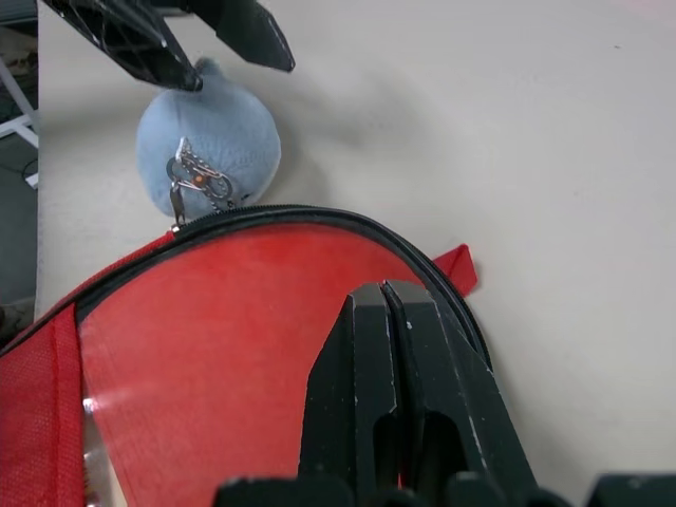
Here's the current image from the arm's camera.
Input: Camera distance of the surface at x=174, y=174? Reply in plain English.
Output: Approximately 20.6 centimeters.
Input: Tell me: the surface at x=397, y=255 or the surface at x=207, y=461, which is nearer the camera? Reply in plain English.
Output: The surface at x=207, y=461 sits closer.
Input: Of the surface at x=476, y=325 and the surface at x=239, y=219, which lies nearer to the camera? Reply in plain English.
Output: Closer: the surface at x=476, y=325
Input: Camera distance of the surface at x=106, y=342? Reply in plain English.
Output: I'd say 17.4 centimeters.
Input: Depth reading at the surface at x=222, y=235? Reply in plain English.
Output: It's about 20.9 centimeters away.
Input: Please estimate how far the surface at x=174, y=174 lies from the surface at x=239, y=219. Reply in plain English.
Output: I'd say 3.9 centimeters.
